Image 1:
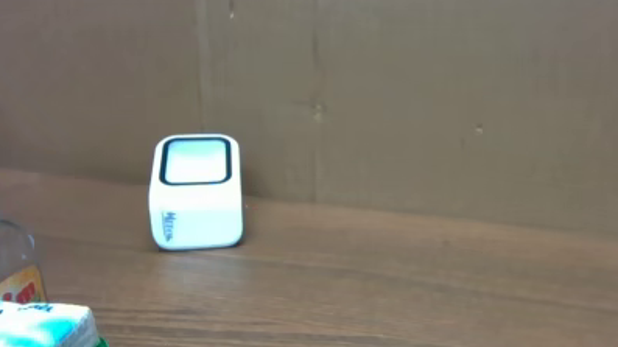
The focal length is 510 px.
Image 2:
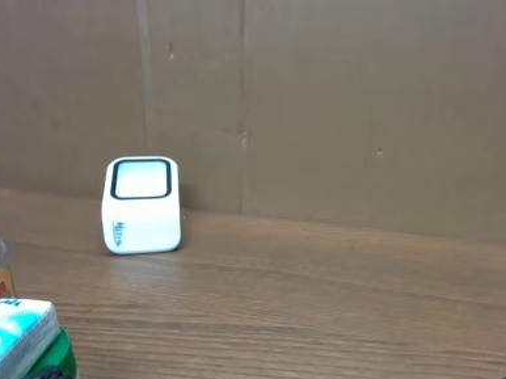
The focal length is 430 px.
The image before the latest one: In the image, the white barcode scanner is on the left.
